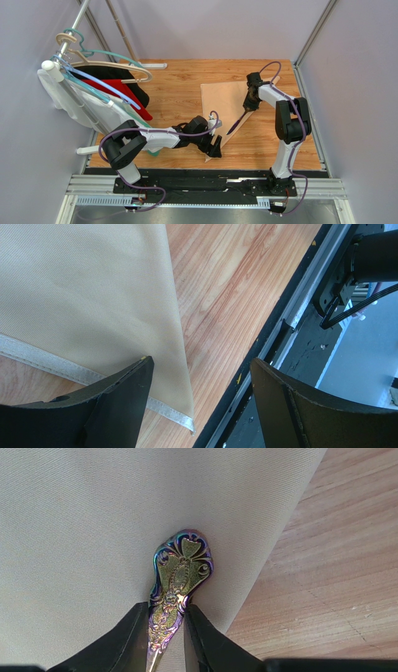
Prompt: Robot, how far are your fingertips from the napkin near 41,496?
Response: 7.5cm

